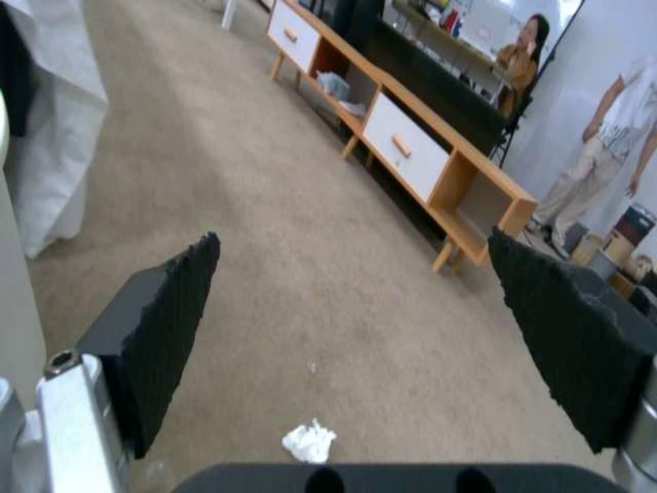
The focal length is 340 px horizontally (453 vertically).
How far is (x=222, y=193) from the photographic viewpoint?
1.049 m

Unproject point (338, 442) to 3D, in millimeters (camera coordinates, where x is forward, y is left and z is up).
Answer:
(670, -19, -295)

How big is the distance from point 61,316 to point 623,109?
4.144 m

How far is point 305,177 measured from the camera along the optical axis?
1.438 metres

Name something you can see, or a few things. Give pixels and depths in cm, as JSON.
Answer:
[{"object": "tissue", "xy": [309, 442], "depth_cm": 61.4}]

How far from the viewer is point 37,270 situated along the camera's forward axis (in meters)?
0.593

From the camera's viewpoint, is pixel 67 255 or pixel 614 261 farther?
pixel 614 261

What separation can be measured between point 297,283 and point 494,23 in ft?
9.947

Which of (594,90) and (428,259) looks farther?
(594,90)

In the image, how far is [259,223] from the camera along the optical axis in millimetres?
1039

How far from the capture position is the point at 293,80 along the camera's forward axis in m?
2.463

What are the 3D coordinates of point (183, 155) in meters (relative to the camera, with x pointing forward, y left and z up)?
(1.080, 0.475, 0.227)

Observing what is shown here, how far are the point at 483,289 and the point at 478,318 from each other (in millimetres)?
277

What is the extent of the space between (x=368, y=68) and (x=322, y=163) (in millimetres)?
447

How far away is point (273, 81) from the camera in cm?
217.8

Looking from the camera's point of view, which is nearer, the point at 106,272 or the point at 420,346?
the point at 106,272

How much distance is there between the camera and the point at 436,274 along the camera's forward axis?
1456 millimetres

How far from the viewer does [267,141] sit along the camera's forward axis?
4.895 ft
